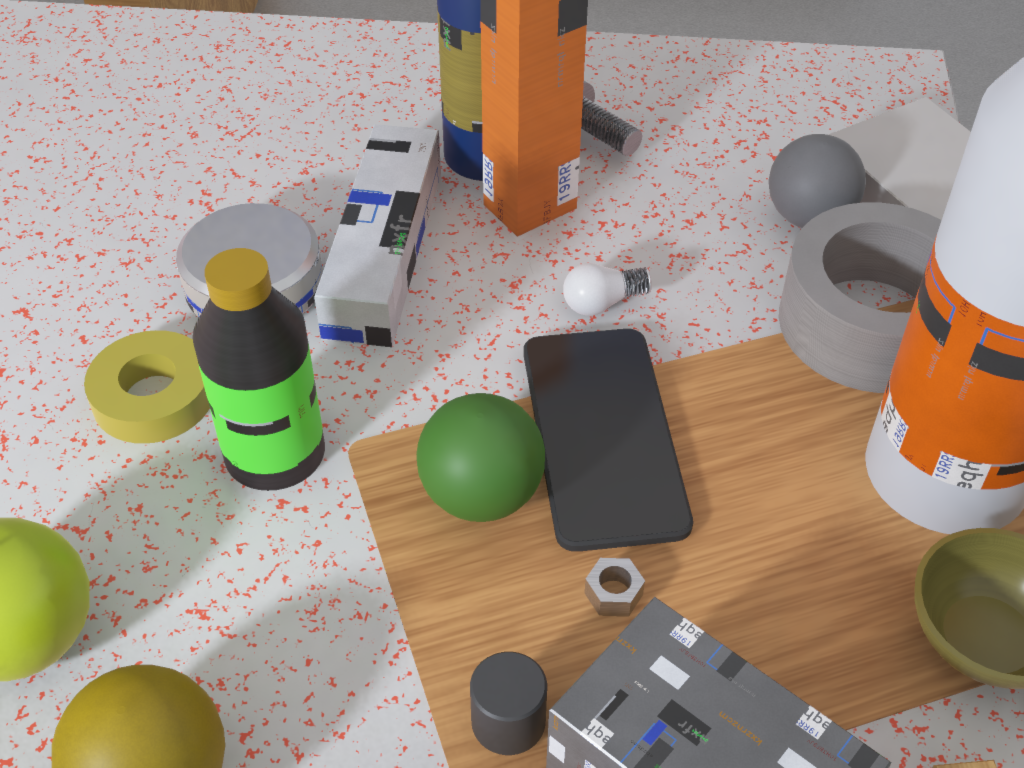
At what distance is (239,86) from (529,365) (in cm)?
35.0

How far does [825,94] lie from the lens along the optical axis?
3.092ft

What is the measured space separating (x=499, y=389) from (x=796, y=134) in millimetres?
314

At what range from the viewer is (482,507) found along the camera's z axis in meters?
0.653

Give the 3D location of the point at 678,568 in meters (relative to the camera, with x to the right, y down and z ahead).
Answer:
(0.086, 0.095, 0.671)

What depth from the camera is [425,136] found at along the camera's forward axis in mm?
848

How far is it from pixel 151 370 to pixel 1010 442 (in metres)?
0.468

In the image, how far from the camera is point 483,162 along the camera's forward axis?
2.731ft

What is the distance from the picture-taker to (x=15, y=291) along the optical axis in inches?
31.70

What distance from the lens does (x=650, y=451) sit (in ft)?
2.333

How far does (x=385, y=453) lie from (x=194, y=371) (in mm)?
119

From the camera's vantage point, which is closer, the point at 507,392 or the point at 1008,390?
the point at 1008,390

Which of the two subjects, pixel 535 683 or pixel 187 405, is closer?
pixel 535 683

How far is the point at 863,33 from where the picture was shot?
7.175 feet

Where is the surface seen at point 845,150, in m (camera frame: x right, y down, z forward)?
(0.207, -0.145, 0.809)

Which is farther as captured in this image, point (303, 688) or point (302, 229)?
point (302, 229)

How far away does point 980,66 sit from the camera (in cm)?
212.6
